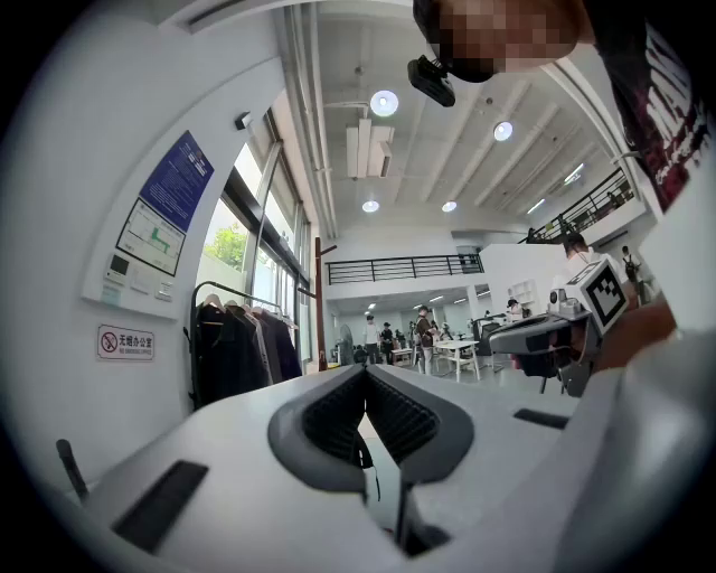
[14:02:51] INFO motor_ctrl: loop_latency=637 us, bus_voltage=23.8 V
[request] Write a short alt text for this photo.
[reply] Fisheye view past a gripper's dark jaws into a large white room with a clothes rack by the windows and people in the background.
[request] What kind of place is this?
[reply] A bright, high-ceilinged office or workshop
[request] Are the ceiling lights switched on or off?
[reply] The round ceiling lights are switched on.
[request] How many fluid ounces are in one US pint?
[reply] 16 US fluid ounces
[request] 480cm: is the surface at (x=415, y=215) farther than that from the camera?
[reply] Yes.
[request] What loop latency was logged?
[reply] 637 us
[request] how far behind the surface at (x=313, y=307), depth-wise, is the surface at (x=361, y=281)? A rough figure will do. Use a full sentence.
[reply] The depth gap between the surface at (x=313, y=307) and the farther surface at (x=361, y=281) is 138cm.
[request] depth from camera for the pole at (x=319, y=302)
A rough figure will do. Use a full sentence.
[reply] The photo places the pole at (x=319, y=302) at a depth of 74cm.
